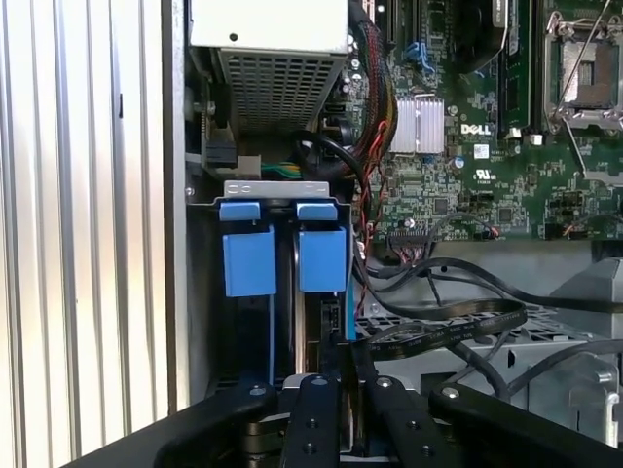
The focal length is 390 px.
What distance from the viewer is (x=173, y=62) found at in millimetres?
141

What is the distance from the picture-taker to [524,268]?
0.342 meters

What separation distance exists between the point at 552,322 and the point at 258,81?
272 millimetres

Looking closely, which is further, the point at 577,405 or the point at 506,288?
the point at 506,288

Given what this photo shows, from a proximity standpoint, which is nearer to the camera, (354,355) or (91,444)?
(354,355)

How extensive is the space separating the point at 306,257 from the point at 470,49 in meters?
0.217

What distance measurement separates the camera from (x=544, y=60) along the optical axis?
0.320m

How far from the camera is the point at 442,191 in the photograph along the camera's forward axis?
1.032 ft

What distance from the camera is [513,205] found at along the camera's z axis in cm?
32.6

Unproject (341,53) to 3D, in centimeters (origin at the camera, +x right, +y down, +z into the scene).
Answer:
(1.2, -7.5, 15.5)

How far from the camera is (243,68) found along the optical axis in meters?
0.167

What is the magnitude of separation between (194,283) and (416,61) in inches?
9.94

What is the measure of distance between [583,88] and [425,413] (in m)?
0.358

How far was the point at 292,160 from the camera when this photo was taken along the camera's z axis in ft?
0.879

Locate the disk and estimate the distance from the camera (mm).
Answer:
(321, 259), 164 mm

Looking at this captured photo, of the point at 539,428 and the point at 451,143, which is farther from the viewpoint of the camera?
the point at 451,143

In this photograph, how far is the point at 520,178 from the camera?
0.325m

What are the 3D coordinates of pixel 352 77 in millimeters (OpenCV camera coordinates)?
(32, -123, 293)
